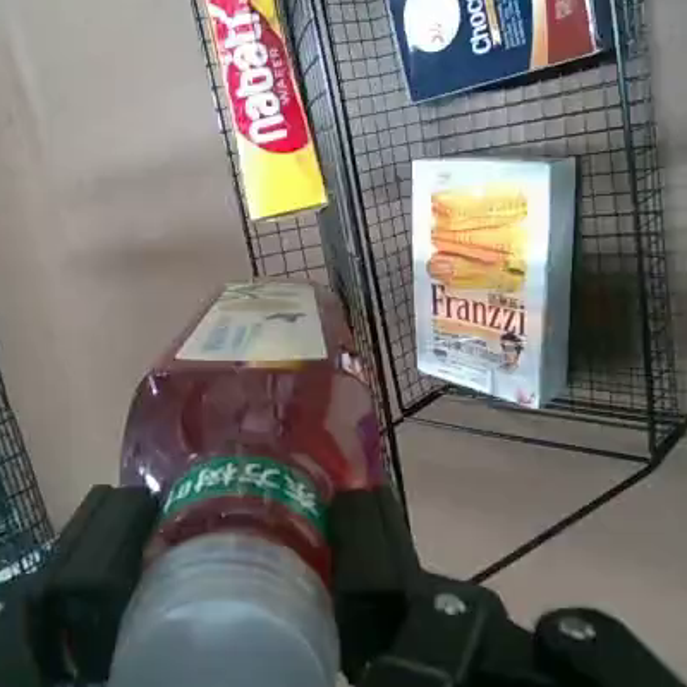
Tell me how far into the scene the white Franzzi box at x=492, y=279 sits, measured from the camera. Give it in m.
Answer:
approximately 0.424 m
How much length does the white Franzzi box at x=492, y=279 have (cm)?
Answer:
approximately 15.7 cm
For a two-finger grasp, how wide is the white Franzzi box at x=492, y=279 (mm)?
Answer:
approximately 102 mm
